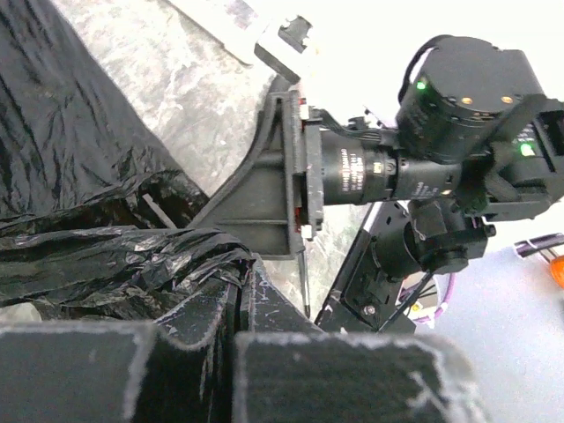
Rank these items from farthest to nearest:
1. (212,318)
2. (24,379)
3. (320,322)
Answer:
(320,322)
(212,318)
(24,379)

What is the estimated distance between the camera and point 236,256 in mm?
133

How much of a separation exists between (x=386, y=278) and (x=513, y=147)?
26.1cm

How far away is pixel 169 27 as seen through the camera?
0.502m

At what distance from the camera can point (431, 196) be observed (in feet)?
0.952

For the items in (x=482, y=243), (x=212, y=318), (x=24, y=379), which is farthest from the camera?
(x=482, y=243)

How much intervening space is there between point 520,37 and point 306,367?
0.650m

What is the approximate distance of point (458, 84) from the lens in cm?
21.2

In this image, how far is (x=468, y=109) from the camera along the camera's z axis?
0.208 metres

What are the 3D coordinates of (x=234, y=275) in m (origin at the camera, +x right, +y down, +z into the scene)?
(-0.014, 0.019, 0.112)

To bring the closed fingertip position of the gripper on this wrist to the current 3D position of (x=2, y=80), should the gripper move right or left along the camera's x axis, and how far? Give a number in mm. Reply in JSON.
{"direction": "left", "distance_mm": 177}

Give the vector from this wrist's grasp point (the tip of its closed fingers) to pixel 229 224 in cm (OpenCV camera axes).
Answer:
(-1.9, -1.0, 9.3)

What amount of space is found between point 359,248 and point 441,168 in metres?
0.249

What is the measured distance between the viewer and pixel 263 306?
8.9 centimetres

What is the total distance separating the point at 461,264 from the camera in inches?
15.64

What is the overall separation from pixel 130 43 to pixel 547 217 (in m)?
0.493

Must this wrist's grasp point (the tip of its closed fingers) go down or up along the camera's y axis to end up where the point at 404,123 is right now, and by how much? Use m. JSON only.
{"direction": "up", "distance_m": 0.074}

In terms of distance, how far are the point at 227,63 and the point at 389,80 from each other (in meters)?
0.286

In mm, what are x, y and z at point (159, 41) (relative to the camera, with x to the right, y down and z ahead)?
(-158, -219, 483)

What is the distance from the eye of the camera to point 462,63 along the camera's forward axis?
218mm

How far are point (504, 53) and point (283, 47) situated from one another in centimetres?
13.5

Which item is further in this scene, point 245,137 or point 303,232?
point 245,137

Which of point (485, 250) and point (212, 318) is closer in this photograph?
point (212, 318)

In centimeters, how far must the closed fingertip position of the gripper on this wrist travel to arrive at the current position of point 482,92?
16.2

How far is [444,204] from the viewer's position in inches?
16.01

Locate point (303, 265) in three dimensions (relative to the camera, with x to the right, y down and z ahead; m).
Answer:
(0.025, 0.064, 0.448)
